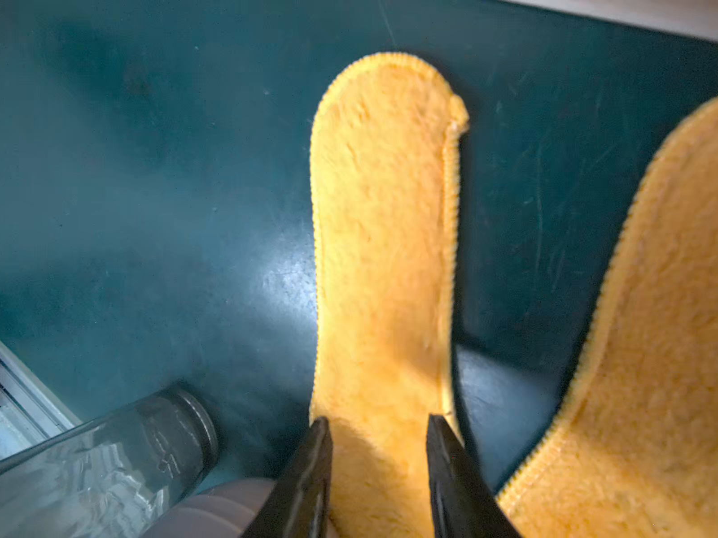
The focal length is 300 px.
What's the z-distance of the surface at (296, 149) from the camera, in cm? 13.8 centimeters
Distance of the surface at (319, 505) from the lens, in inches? 3.4 inches
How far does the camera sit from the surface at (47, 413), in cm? 29.2 centimeters
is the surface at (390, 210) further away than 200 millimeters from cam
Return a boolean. false
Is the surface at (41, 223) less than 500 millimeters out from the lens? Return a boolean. true
